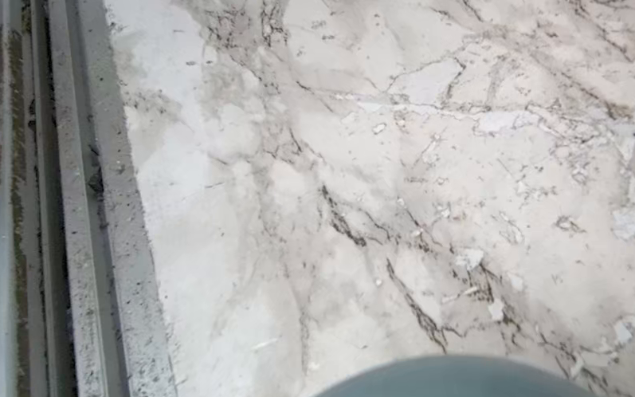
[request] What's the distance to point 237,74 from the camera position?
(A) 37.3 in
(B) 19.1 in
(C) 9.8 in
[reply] (C) 9.8 in
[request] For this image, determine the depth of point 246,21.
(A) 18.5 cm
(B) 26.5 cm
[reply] (B) 26.5 cm
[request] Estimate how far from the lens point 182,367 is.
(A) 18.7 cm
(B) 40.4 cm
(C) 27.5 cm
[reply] (A) 18.7 cm
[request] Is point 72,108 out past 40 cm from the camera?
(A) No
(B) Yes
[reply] (A) No
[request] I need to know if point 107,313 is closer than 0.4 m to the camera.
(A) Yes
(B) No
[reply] (A) Yes
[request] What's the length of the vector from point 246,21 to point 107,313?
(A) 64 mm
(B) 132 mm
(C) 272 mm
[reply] (B) 132 mm
